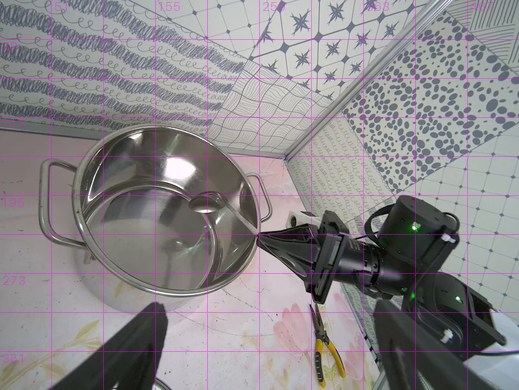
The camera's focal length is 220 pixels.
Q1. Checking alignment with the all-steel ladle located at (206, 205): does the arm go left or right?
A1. left

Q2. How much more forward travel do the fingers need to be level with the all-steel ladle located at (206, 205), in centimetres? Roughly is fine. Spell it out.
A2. thirty centimetres

